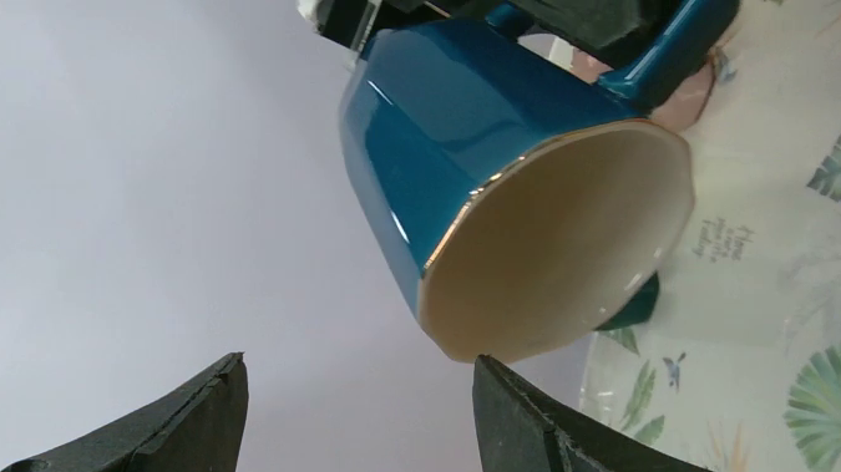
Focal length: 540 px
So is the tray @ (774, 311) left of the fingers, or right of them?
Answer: right
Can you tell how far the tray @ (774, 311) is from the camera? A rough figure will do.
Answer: 13 inches
